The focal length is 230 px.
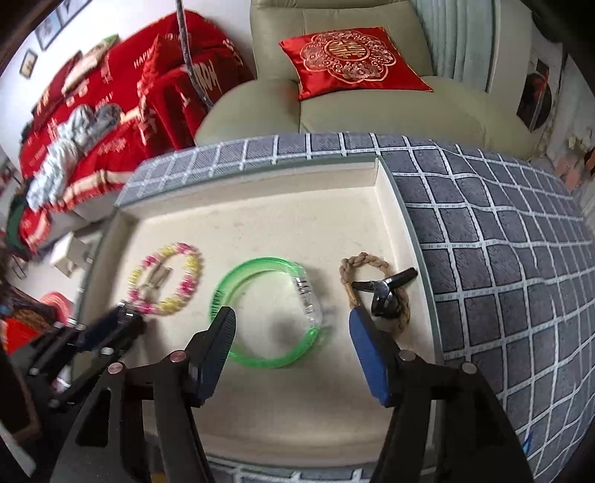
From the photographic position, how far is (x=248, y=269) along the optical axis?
0.541 ft

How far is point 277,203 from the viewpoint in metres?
0.204

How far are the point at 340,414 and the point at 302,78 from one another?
78.4 centimetres

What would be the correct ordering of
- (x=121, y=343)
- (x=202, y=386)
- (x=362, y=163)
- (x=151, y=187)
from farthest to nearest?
(x=151, y=187)
(x=362, y=163)
(x=121, y=343)
(x=202, y=386)

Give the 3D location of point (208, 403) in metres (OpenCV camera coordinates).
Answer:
(-0.057, 0.104, 0.127)

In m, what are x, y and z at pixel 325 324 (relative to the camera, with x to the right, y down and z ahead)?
(0.023, 0.046, 0.145)

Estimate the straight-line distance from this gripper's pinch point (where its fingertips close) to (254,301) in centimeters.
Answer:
4.1

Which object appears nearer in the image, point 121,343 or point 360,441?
point 360,441

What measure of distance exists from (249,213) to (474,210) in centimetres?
21.7

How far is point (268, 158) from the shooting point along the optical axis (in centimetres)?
24.8

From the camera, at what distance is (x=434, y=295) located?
14.1 centimetres

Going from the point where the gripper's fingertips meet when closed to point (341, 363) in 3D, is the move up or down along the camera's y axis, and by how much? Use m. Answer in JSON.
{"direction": "down", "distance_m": 0.032}

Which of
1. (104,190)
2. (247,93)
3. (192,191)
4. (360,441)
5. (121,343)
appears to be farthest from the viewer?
(104,190)

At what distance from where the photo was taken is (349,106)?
466 mm

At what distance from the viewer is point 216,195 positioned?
20.7 cm

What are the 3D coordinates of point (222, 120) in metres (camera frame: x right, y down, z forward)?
(-0.164, -0.319, 0.461)

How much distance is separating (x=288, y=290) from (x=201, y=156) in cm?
23.1

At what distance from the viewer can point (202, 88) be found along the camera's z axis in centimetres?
54.4

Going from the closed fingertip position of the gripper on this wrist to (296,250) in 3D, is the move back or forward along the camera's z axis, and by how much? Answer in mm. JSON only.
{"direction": "forward", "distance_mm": 47}

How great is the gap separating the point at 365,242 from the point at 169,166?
0.933 ft

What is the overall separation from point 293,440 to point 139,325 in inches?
5.77

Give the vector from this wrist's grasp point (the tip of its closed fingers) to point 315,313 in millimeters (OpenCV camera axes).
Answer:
(14, 1, 9)

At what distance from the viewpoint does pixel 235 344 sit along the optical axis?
147 millimetres

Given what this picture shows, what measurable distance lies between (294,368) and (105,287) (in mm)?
215

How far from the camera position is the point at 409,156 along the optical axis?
8.43 inches

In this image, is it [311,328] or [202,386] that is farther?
[311,328]

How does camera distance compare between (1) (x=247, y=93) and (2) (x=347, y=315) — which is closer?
(2) (x=347, y=315)
